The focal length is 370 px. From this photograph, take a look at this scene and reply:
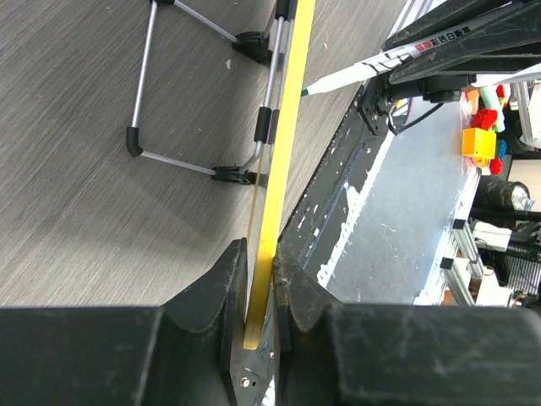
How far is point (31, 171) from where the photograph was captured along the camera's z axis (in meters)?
0.269

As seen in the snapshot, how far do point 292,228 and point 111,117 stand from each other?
26.7 cm

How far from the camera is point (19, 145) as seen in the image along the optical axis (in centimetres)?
26.3

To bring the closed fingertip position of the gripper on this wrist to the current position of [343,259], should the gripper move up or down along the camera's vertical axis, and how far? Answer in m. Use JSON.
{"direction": "down", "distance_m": 0.070}

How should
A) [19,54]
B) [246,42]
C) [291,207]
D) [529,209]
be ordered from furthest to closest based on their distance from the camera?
[529,209]
[291,207]
[246,42]
[19,54]

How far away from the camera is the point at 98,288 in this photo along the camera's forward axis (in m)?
0.311

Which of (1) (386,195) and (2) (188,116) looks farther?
(1) (386,195)

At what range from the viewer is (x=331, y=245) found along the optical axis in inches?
21.72

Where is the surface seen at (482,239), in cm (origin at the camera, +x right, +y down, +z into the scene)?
(203.1, 35.3, 352.2)

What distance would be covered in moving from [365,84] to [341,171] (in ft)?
0.511

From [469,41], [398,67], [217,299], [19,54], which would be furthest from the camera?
[19,54]

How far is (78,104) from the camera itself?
0.290 m

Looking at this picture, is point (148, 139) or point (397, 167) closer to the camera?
point (148, 139)

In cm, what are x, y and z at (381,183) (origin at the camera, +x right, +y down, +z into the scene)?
(19.6, -3.5, 65.0)

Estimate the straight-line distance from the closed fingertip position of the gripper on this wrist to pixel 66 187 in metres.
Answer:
0.212

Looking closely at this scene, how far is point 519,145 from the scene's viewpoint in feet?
4.836

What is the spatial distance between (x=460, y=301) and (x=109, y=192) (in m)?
0.953

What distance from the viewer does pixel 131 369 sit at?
3.2 cm

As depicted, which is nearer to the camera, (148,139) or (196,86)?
(148,139)

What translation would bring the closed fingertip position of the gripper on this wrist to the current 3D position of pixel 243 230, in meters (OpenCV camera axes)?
(-0.026, 0.013, 0.276)

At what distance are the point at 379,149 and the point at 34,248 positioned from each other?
0.533 meters

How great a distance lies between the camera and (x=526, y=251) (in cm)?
335.4

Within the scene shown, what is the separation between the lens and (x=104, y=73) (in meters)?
0.303

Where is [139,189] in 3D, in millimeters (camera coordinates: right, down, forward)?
(-120, -12, 332)

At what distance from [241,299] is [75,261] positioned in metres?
0.236

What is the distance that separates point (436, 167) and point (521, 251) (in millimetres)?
3254

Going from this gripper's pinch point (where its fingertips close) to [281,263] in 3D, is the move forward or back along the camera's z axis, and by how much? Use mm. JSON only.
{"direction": "back", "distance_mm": 33}
